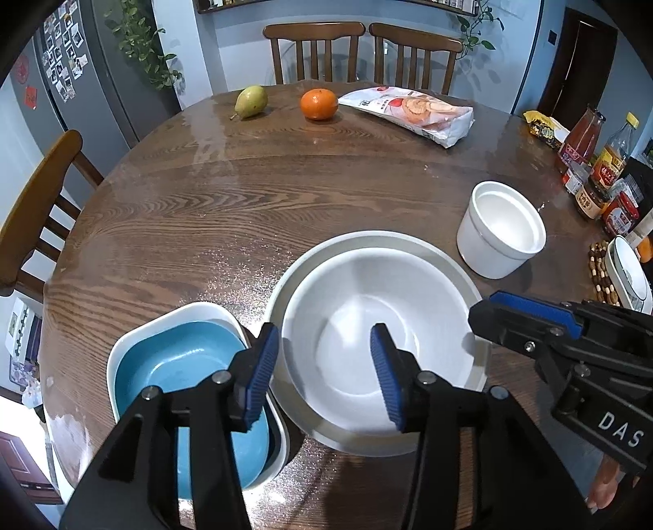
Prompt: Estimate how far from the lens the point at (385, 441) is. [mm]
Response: 107mm

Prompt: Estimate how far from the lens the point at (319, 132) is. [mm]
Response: 344mm

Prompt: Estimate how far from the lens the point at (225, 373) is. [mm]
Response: 78mm

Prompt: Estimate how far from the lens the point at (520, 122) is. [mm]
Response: 442mm

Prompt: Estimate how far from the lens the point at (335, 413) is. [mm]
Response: 124mm

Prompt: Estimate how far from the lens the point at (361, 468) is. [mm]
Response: 138mm

